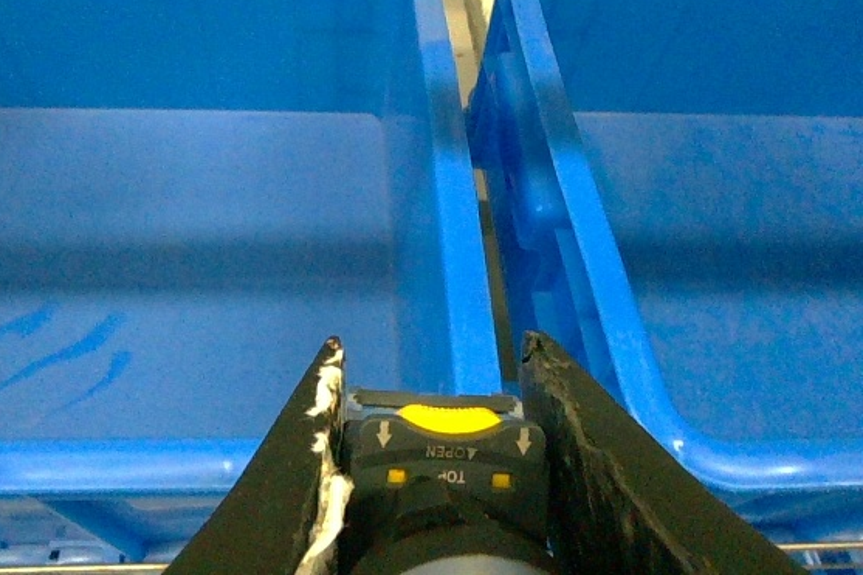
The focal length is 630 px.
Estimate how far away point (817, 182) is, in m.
0.48
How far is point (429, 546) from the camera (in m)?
0.07
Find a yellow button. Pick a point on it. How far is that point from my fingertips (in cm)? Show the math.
Where the fingertips would meet: at (436, 362), depth ~ 10.0 cm
Yellow button: at (451, 420), depth ~ 8.4 cm
Ahead = object depth - fingertip depth = 8.4 - 10.0 = -1.6 cm
Right of the fingertips ~ 0.1 cm
Down from the fingertips ~ 0.4 cm
Straight-line distance = sqrt(ahead**2 + right**2 + down**2) = sqrt((-1.6)**2 + 0.1**2 + 0.4**2) = 1.7 cm
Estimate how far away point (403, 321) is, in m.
0.37
